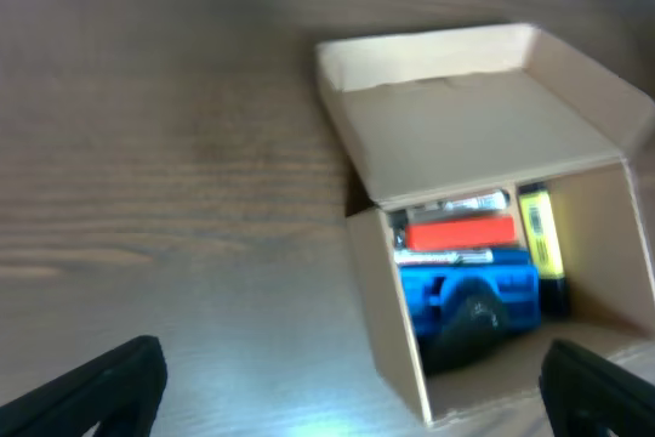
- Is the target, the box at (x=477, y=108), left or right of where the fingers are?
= right
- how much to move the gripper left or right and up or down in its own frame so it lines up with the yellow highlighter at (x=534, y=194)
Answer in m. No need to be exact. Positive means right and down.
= [0.17, 0.07]
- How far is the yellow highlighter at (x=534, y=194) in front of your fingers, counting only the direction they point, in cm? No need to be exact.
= 26
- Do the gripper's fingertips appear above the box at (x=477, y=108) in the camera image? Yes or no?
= no
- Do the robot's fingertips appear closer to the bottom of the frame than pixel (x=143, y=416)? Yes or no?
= no
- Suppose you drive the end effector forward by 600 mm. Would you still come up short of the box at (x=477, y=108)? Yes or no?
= no
